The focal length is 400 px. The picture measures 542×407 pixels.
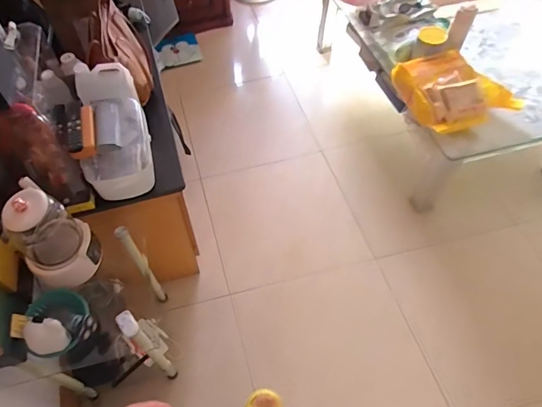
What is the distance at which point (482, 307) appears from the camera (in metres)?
1.549

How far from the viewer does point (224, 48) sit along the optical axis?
223.1 centimetres

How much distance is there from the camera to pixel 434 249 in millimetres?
1648

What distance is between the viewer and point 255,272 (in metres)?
1.560

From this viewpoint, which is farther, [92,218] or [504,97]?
[504,97]

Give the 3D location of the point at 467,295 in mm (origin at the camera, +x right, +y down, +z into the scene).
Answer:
(716, 345, 1568)

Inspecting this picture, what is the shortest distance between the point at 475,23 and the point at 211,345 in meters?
1.640

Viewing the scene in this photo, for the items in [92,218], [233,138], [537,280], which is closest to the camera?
[92,218]

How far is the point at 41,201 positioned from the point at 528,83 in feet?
5.240

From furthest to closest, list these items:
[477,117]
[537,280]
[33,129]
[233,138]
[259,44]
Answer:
[259,44] > [233,138] > [537,280] > [477,117] > [33,129]

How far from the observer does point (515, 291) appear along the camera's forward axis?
5.156 feet

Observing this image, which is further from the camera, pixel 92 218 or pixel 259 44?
pixel 259 44

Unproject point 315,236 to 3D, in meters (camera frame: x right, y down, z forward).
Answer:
(0.176, 0.139, 1.687)

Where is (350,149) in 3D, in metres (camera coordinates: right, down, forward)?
(0.377, -0.262, 2.021)

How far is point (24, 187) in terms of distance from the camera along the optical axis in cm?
86.0

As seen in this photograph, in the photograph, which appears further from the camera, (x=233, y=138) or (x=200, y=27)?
(x=200, y=27)

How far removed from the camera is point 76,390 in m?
1.111

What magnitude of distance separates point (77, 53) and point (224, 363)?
3.952ft

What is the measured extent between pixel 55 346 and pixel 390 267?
4.012 ft

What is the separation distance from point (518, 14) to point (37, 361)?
2.127m

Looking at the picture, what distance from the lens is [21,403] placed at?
35.98 inches

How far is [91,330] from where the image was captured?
0.836 m

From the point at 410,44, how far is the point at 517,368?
1180 mm
